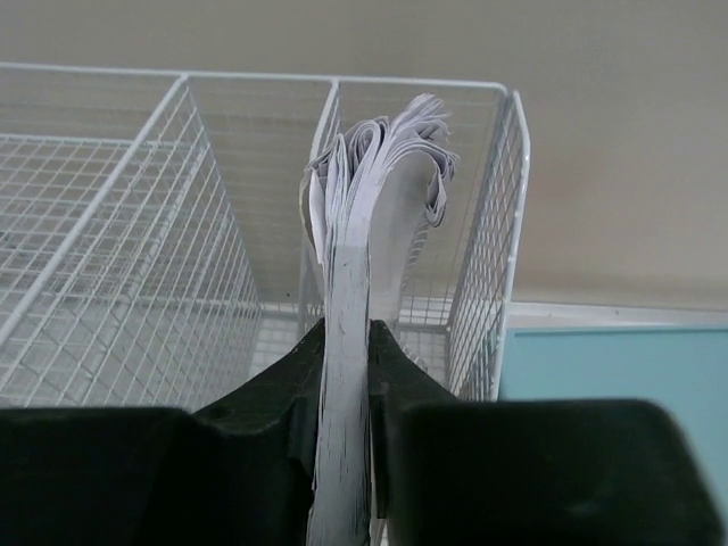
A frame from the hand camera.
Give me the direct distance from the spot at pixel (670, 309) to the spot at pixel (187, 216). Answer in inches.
About 18.3 in

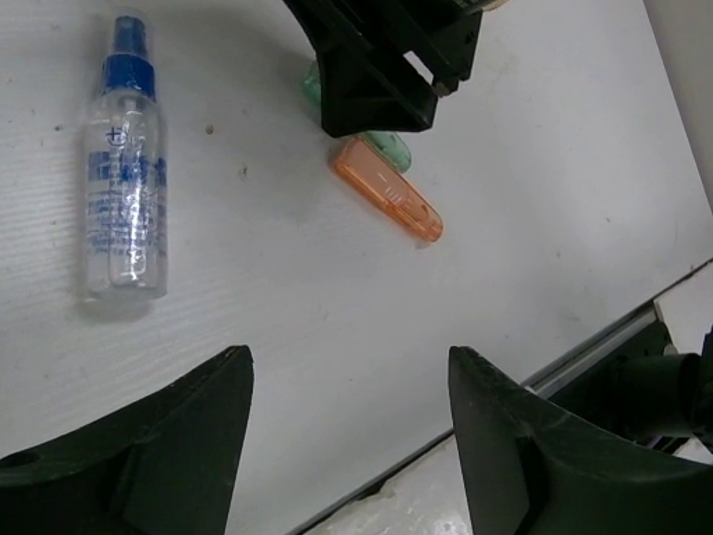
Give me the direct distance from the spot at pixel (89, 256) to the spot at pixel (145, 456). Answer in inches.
About 6.7 in

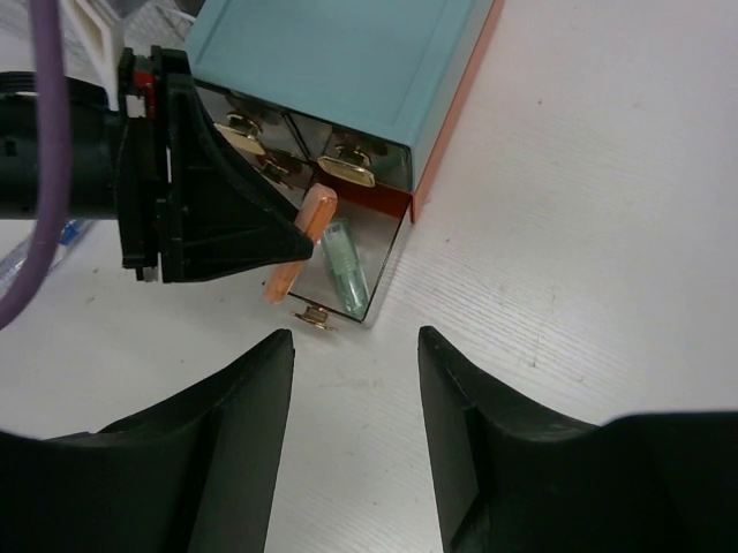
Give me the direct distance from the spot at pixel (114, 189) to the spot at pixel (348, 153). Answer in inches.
About 5.5 in

